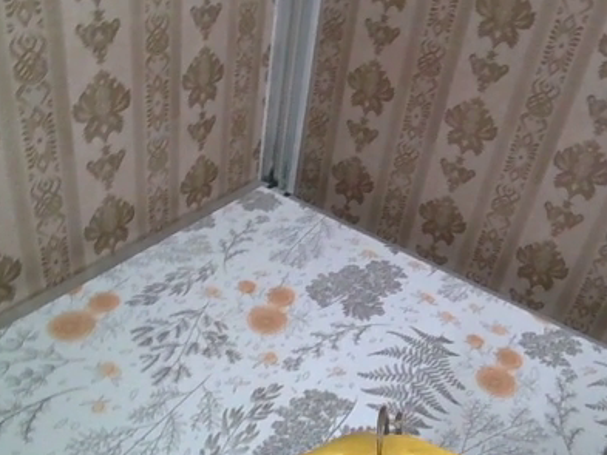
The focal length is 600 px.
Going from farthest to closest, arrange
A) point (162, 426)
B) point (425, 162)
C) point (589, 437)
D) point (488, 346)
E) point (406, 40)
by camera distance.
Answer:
point (425, 162)
point (406, 40)
point (488, 346)
point (589, 437)
point (162, 426)

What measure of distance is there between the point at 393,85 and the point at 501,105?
0.142m

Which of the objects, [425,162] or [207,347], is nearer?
[207,347]

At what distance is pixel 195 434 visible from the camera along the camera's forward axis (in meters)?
0.495

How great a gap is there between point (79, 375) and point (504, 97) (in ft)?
1.726

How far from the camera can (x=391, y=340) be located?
24.23 inches

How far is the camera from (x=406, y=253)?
0.749m

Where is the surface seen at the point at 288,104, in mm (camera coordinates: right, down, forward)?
(-20, -169, 836)

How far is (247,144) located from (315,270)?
0.241m

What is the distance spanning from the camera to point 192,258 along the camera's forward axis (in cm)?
69.0

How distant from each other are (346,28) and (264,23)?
0.102 meters

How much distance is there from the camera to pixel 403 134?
0.775 m

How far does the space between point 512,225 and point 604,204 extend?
116mm

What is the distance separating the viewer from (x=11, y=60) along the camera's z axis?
20.35 inches

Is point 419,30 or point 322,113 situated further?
point 322,113

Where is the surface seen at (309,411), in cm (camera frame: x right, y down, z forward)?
(0.6, 16.2, 52.7)

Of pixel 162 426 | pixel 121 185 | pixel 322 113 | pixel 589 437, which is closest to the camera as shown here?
pixel 162 426

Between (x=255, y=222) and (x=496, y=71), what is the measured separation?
342 mm

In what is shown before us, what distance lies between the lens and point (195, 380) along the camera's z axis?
542 millimetres

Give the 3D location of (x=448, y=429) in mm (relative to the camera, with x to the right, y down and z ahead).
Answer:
(130, 182, 525)

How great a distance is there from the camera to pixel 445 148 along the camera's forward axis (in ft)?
2.452

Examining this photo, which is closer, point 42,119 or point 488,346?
point 42,119

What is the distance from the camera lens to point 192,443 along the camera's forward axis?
48.7 cm
